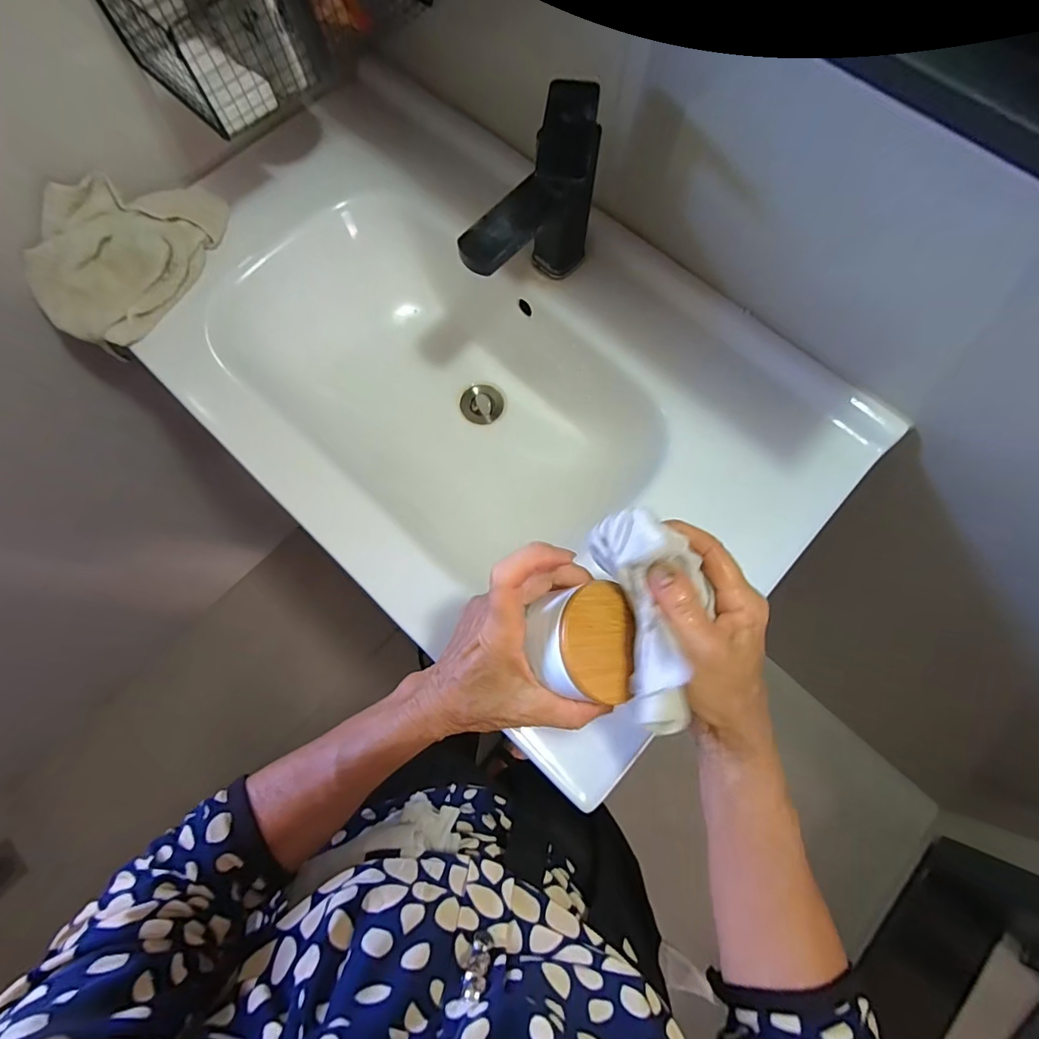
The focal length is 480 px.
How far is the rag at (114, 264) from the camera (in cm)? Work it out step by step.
Endpoints: (30, 248), (216, 246)
Actual span ~ 20.6 cm
Span in the image = sqrt((216 - 30)**2 + (248 - 246)**2) = 186 px
Distance from the camera = focal length * actual span / span in the image = 480 * 20.6 / 186 = 53.2 cm
